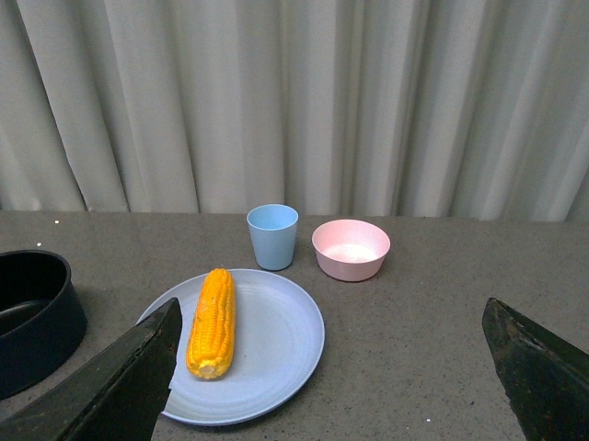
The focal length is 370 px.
Between the plate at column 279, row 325 and the corn, my fingertips are closest to the corn.
